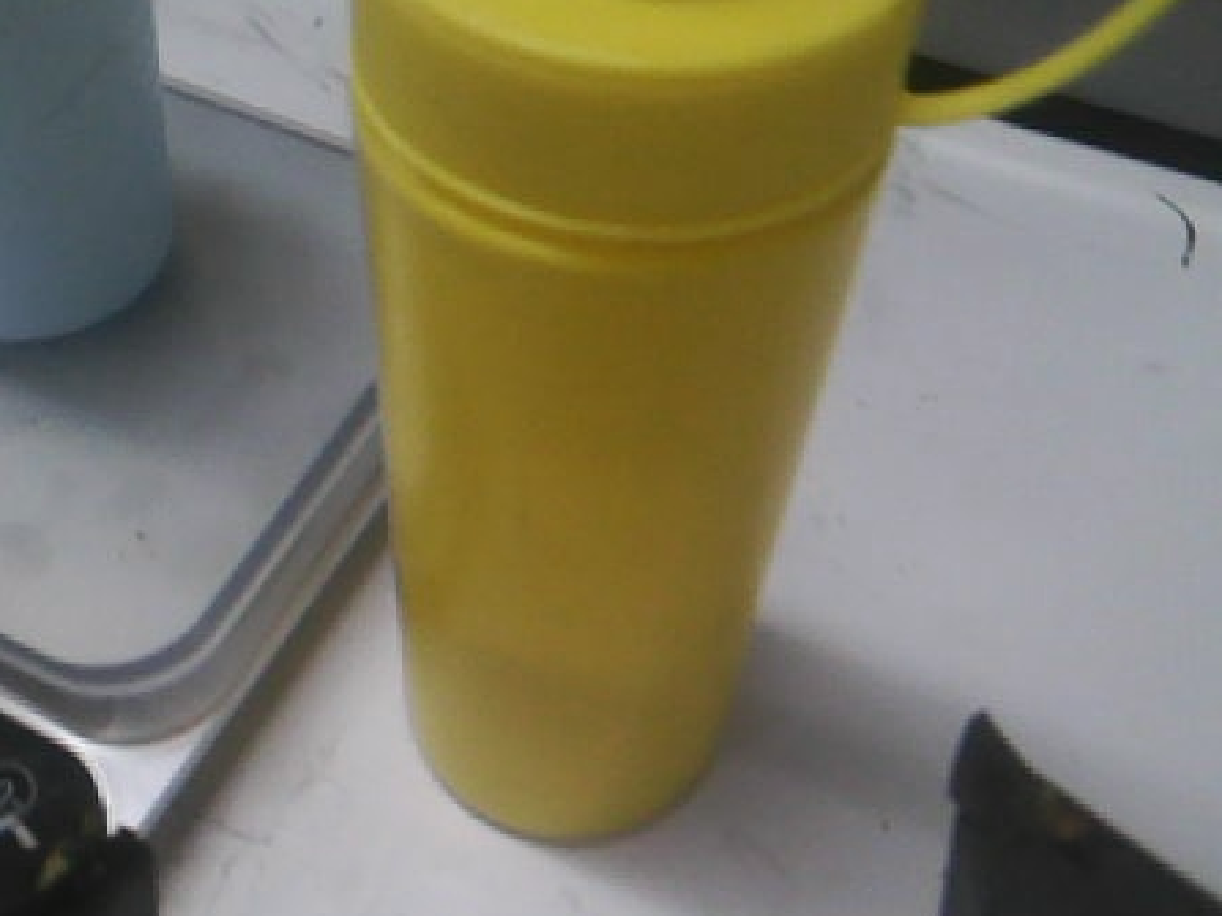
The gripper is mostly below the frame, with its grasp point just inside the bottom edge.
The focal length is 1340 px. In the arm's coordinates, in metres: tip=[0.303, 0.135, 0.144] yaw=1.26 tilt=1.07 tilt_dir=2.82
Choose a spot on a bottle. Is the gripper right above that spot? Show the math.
Bottle: pixel (619, 381)
Spot straight below the gripper: below the picture
Gap right in the picture: about 0.009 m
Gap up in the picture: about 0.059 m
Picture right, in the arm's axes = (cos(yaw), sin(yaw)) = (cos(1.26), sin(1.26)) = (0.306, 0.952)
Picture up, in the arm's axes = (-sin(yaw), cos(yaw)) = (-0.952, 0.306)
Move = gap right * picture right + gap up * picture up = 0.009 * (0.306, 0.952) + 0.059 * (-0.952, 0.306) = (-0.053, 0.027) m
Target = tip + move = (0.303, 0.135) + (-0.053, 0.027) = (0.250, 0.162) m
Distance to move = sqrt((-0.053)^2 + 0.027^2) = 0.059 m
Lined up (within 0.02 m)? 0.059 >= 0.02, so no
